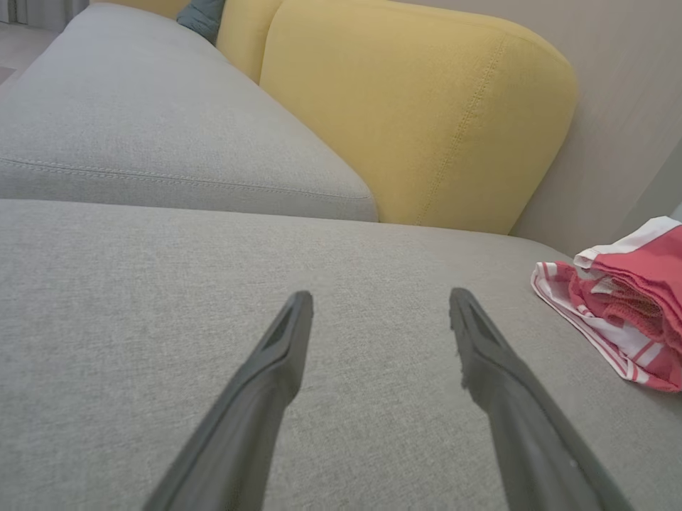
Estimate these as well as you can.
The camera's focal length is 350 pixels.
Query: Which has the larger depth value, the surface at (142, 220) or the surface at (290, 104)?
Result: the surface at (290, 104)
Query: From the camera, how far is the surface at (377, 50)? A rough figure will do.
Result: about 73 centimeters
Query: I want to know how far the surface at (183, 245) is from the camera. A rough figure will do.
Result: about 26 centimeters
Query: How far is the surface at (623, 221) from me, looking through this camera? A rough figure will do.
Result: about 60 centimeters
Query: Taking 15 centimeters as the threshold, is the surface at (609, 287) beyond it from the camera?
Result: yes
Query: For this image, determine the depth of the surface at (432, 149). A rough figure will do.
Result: about 60 centimeters
